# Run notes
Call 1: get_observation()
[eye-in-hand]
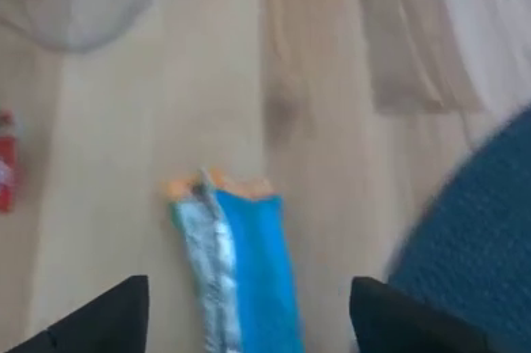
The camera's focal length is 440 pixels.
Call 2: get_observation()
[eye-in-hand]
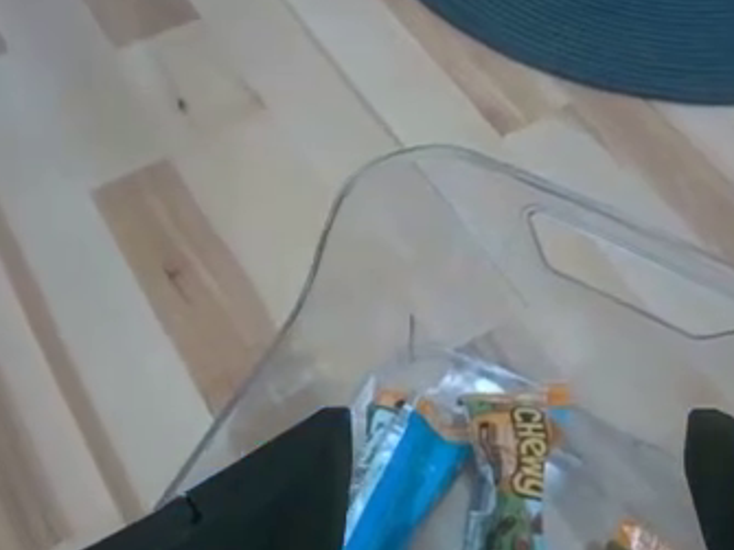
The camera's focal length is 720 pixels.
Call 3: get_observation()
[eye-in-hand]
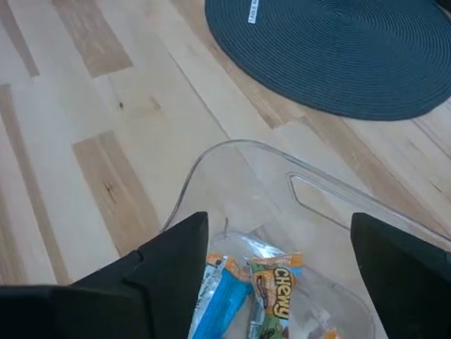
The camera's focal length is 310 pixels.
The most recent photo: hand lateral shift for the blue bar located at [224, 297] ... 0.030 metres left
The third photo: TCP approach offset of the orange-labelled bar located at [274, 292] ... 0.073 metres
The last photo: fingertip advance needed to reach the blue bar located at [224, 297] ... 0.069 metres
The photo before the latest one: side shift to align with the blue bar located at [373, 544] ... 0.037 metres left
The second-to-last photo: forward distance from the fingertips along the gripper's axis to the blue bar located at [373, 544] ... 0.093 metres
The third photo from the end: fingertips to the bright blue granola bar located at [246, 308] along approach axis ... 0.023 metres
